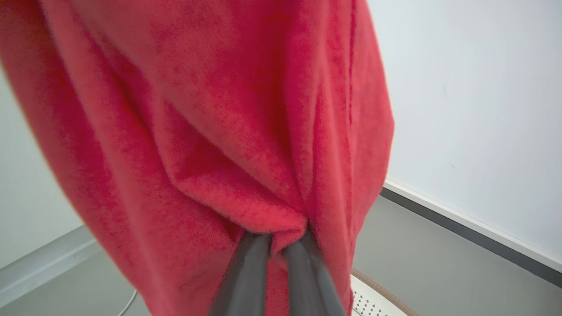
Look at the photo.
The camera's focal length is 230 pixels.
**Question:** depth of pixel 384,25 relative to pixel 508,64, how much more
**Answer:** 15 centimetres

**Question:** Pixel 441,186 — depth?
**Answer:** 64 centimetres

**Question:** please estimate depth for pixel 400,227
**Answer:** 63 centimetres

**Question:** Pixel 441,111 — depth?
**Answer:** 56 centimetres

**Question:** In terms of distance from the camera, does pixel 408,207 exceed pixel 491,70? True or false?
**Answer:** True

